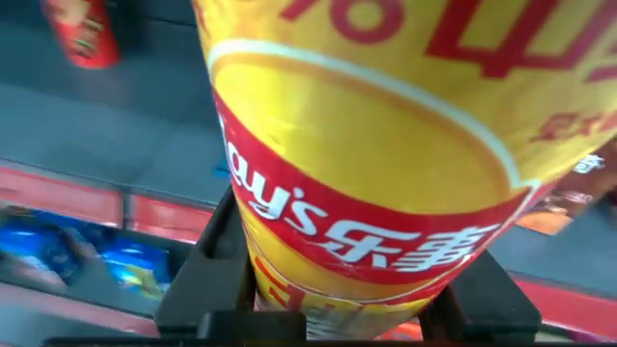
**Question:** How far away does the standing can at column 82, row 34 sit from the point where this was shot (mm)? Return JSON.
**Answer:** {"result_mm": 416}

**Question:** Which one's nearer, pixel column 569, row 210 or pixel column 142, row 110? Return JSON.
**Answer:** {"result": "pixel column 569, row 210"}

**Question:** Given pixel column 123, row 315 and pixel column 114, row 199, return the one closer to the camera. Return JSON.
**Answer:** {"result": "pixel column 114, row 199"}

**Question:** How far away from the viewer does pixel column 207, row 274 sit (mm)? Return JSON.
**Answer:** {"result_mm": 80}

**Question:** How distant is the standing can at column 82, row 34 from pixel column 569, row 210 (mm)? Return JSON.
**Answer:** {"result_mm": 612}

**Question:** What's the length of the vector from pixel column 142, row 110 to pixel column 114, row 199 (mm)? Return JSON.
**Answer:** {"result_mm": 136}

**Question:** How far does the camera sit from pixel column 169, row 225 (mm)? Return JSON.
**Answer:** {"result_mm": 304}

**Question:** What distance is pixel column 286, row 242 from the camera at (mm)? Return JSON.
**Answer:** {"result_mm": 62}

